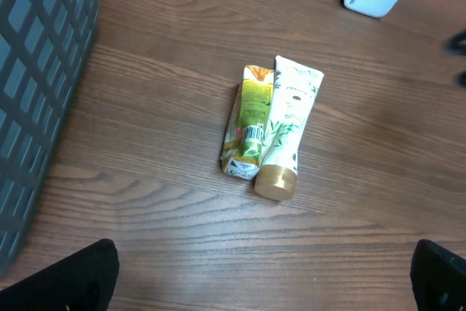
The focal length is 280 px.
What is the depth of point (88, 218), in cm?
29.8
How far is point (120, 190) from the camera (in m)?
0.315
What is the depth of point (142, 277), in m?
0.295
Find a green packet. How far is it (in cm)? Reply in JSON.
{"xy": [244, 138], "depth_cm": 31.0}
